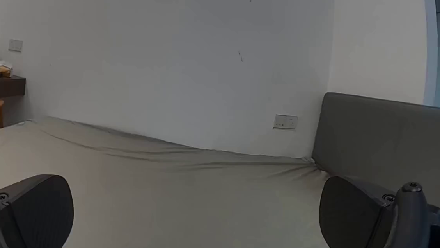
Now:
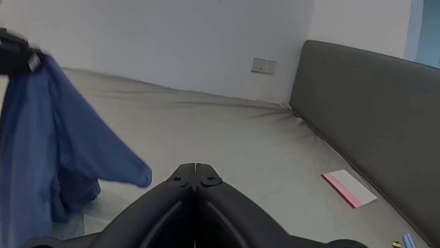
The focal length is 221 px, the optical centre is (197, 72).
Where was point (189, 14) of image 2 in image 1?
[210, 74]
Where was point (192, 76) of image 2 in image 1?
[215, 135]
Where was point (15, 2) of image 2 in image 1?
[35, 54]
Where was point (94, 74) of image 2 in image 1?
[115, 132]
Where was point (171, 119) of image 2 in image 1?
[198, 182]
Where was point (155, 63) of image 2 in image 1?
[177, 123]
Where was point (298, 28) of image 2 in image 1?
[316, 81]
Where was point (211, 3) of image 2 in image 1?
[231, 62]
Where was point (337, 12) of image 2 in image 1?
[355, 63]
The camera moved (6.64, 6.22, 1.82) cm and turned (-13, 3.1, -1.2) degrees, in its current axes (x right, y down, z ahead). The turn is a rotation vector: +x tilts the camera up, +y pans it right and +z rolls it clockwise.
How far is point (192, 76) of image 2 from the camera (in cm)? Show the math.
Match in image 1: (215, 135)
Lens distortion: small
With the camera's turn undone = (215, 135) rotated by (13, -3.1, 1.2) degrees = (202, 83)
Parallax in x = 202 − 192 = 10 px
Pixels from centre = 202 − 197 = 5 px
Depth = (focal length × move right − pixels from centre × move ahead) ÷ parallax = (221 × 6.64 − 5 × 1.82) ÷ 10 = (1467.44 − 9.1) ÷ 10 = 1458.34 ÷ 10 = 145.8 cm
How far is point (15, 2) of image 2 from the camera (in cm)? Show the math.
Match in image 1: (35, 54)
Lens distortion: too large to triangulate
Estimated depth ≈ 128.4 cm
